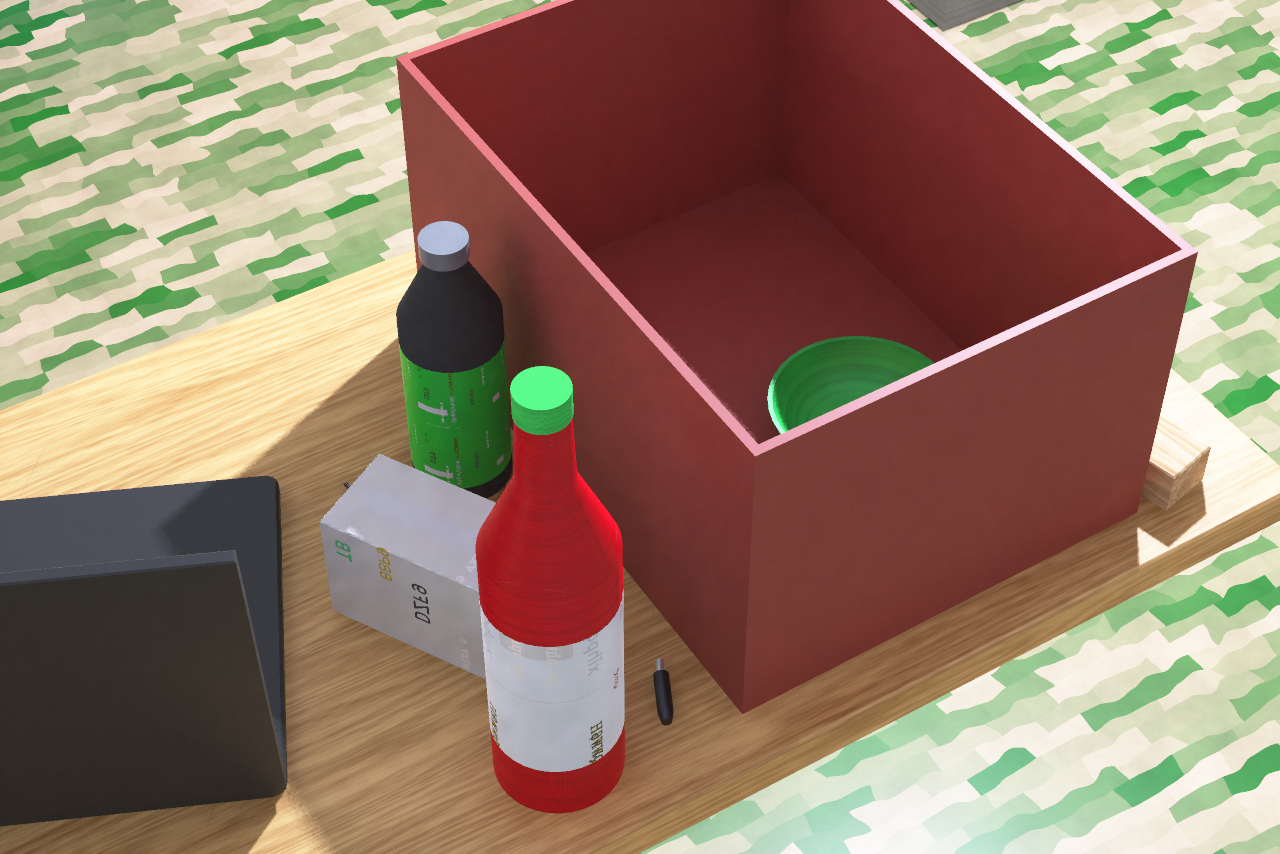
* **viewer distance to the box @ column 409, row 560:** 1.3 m.
* **the bottle @ column 552, row 614 depth:** 1.1 m.
* **Distance (the box @ column 409, row 560, pixel column 917, row 697):** 0.3 m.
* **camera-to-pixel column 97, row 701 distance:** 1.2 m.
* **the plug @ column 663, row 693 z distance from camera:** 1.3 m.
* **sensor-to-pixel column 917, row 697 distance:** 1.4 m.
